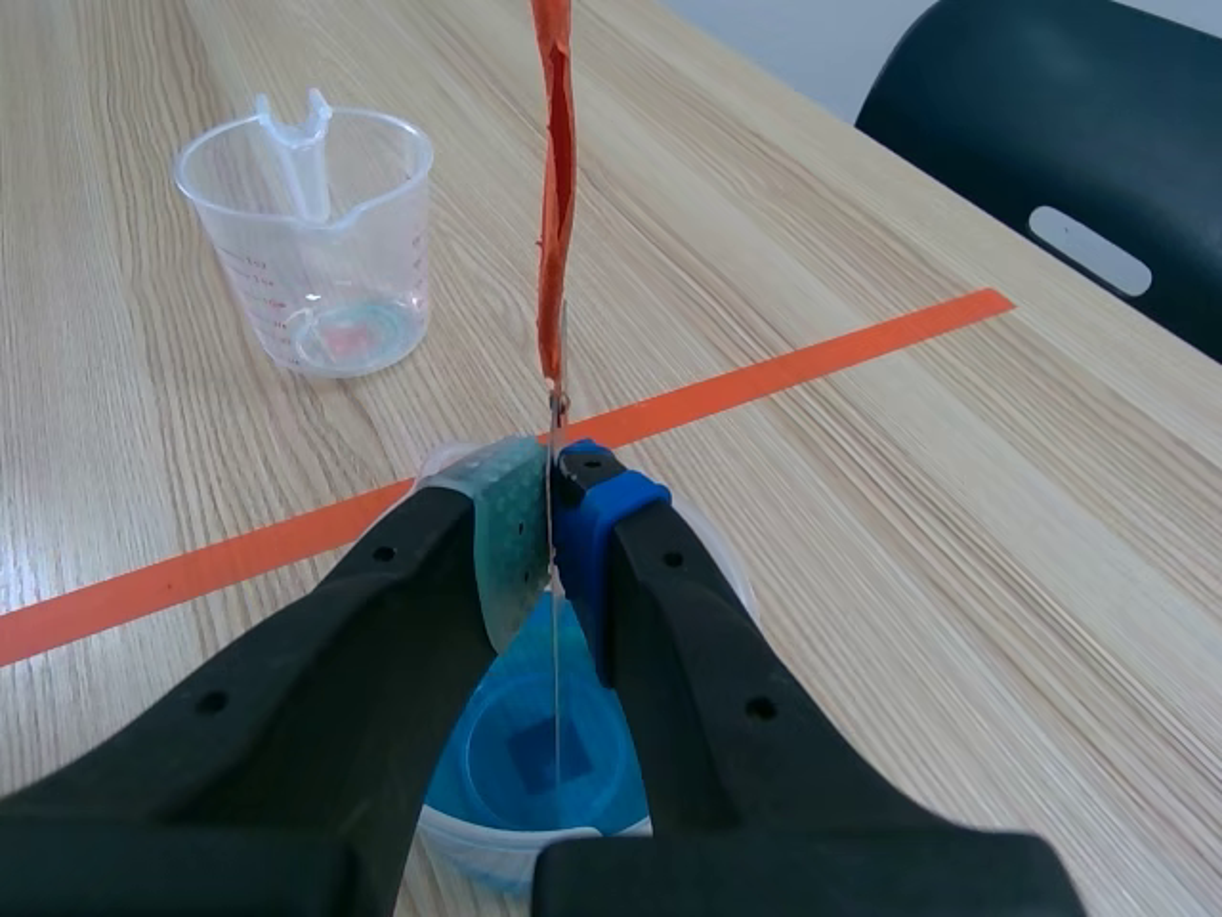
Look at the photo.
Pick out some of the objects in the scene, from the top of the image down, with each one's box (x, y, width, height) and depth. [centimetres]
1. black plastic chair: [857, 0, 365, 361], 54.0 cm
2. clear plastic measuring cup: [174, 90, 259, 286], 25.6 cm
3. orange tape strip: [0, 290, 1012, 375], 23.9 cm

